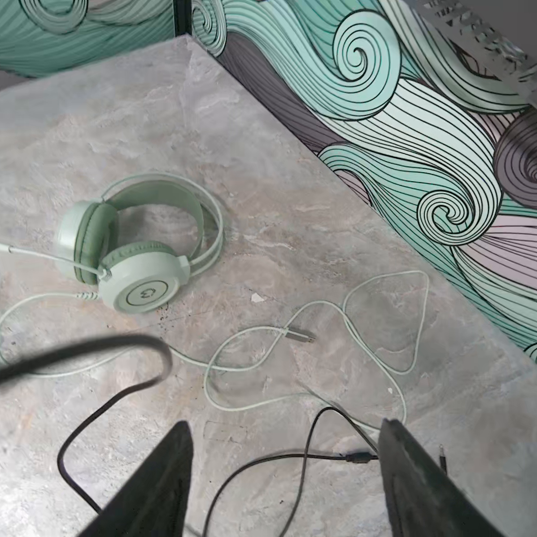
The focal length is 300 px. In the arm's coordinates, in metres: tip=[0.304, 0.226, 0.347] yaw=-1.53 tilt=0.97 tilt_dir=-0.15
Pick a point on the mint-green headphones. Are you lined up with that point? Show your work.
Mint-green headphones: pixel (143, 270)
Where the gripper would land, going straight down: (212, 434)
Error right in the picture: about -0.102 m
Error up in the picture: about 0.163 m
Picture right, in the arm's axes = (cos(yaw), sin(yaw)) = (cos(-1.53), sin(-1.53)) = (0.041, -0.999)
Picture up, in the arm's axes = (-sin(yaw), cos(yaw)) = (0.999, 0.041)
Move = error right * picture right + error up * picture up = -0.102 * (0.041, -0.999) + 0.163 * (0.999, 0.041) = (0.159, 0.109) m
Target = tip + move = (0.304, 0.226) + (0.159, 0.109) = (0.463, 0.335) m
Distance to move = sqrt(0.159^2 + 0.109^2) = 0.193 m
Lined up (within 0.02 m)? 0.193 >= 0.02, so no
